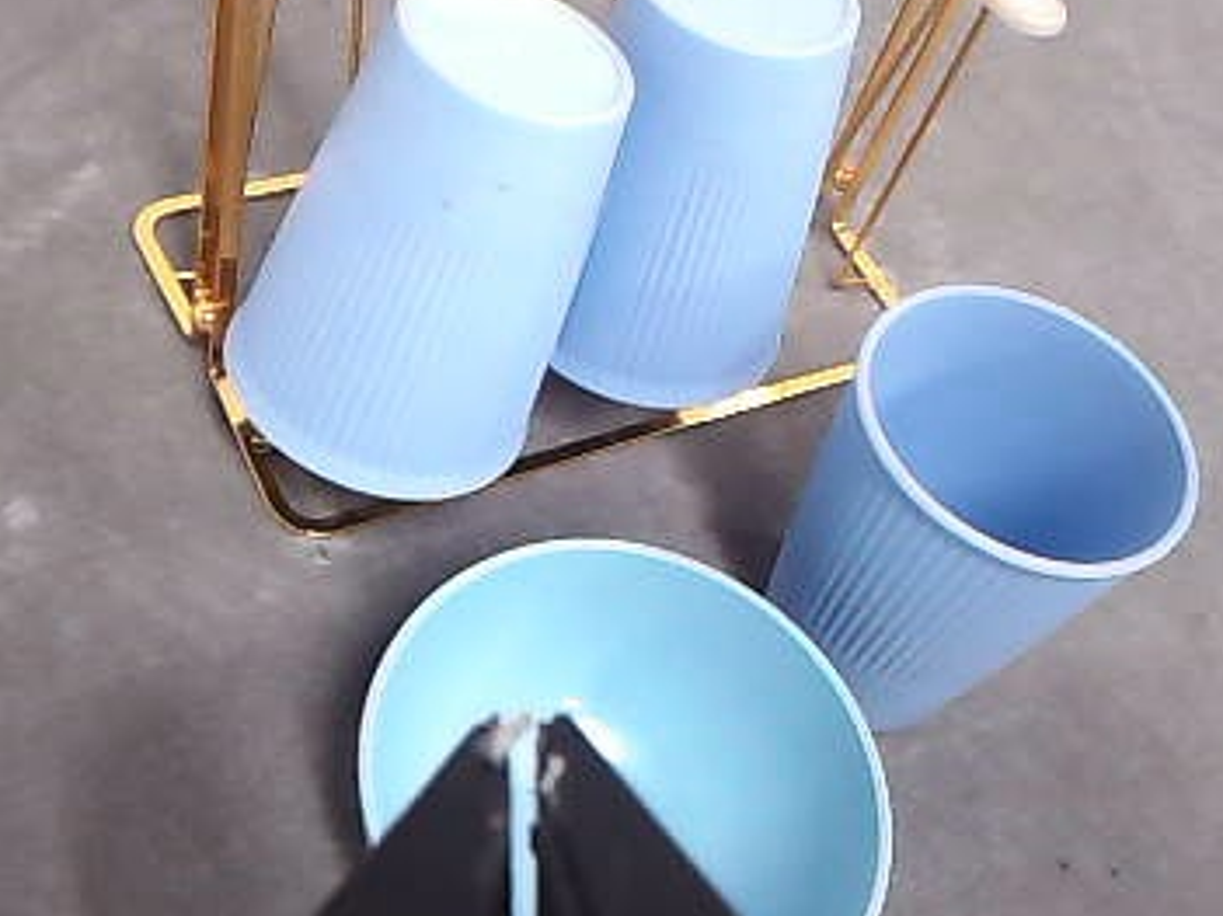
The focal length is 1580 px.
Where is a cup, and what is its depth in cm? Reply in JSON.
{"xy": [1005, 468], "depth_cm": 42.4}
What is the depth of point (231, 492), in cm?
43.9
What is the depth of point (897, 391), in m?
0.413
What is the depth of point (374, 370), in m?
0.370
